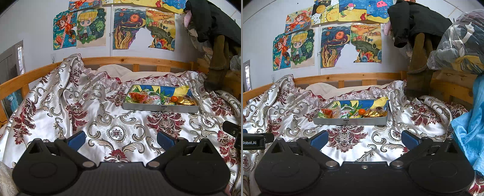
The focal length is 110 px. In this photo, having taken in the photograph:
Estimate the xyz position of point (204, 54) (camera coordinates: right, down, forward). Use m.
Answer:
(0.603, -0.367, 0.587)

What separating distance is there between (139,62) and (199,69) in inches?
20.79

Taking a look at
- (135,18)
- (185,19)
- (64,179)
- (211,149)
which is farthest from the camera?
(135,18)

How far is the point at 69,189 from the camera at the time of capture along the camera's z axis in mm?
36

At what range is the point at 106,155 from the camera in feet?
0.83

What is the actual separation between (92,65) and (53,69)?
1.054 ft

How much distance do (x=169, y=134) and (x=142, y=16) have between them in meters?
0.88

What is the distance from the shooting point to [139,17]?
2.268 ft

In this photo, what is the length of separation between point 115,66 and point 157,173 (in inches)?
32.18

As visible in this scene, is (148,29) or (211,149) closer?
(211,149)

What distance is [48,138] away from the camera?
246 millimetres

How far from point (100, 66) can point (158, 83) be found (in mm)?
459

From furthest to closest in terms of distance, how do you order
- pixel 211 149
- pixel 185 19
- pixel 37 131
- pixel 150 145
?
pixel 185 19 > pixel 150 145 > pixel 37 131 > pixel 211 149

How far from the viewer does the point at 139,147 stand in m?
0.30

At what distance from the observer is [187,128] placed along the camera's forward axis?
1.197 ft

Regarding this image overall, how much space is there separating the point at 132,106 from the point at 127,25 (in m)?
0.68

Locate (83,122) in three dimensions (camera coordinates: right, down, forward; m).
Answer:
(-0.135, 0.062, 0.382)

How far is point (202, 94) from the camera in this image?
53.5cm

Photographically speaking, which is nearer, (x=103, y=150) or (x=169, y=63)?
(x=103, y=150)

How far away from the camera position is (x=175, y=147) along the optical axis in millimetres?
77

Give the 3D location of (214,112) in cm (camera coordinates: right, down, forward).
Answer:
(46.7, 3.9, 41.4)

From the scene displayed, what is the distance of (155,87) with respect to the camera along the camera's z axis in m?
0.67

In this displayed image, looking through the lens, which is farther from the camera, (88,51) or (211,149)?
(88,51)
